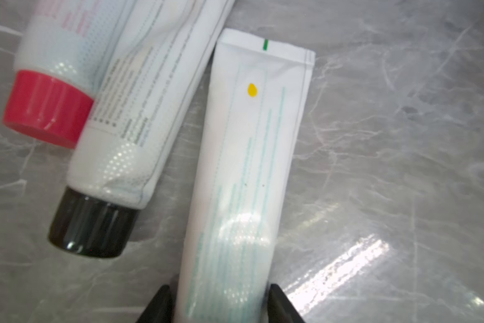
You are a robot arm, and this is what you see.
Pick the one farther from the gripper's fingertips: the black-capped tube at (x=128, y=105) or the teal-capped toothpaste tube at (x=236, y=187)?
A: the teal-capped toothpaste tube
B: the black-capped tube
B: the black-capped tube
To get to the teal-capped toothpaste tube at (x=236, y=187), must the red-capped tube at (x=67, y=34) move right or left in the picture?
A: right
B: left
A: right
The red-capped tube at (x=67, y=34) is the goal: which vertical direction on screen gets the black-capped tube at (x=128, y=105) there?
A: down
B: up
B: up
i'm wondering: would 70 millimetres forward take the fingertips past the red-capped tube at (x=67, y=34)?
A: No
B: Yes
B: Yes
